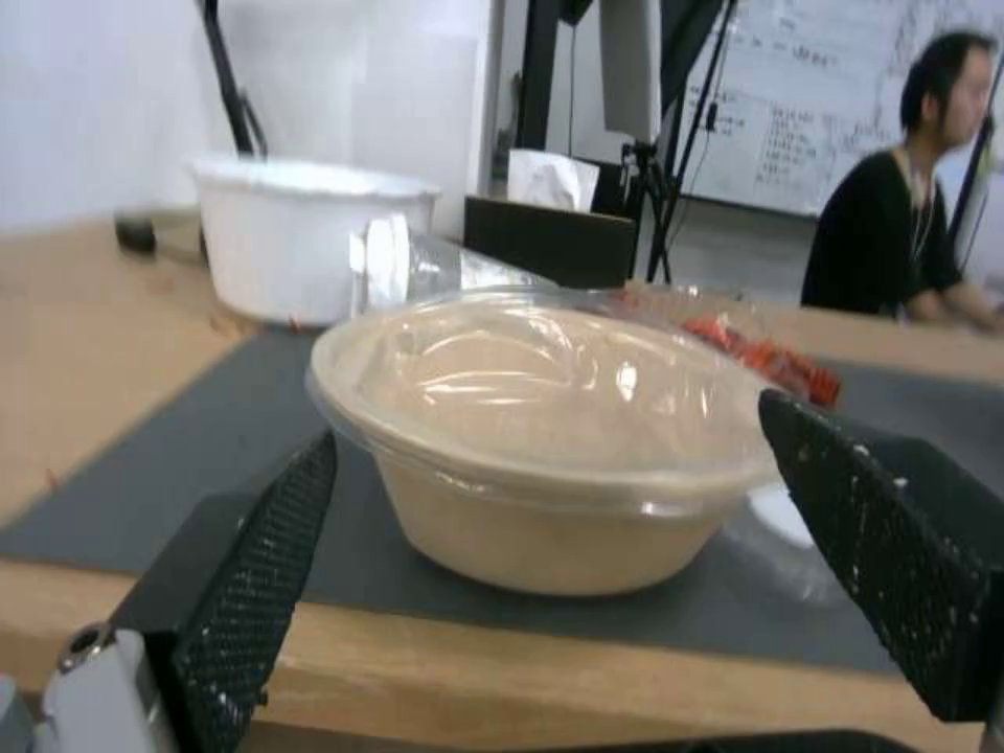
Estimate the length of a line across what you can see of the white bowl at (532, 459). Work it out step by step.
True size ≈ 12.7 cm
Endpoints: (497, 583), (574, 311)
Size in pixels = √((574 − 497)² + (583 − 311)²) = 283 px
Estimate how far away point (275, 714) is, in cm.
17.8
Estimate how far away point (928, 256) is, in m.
1.72
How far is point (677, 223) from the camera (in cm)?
270.2
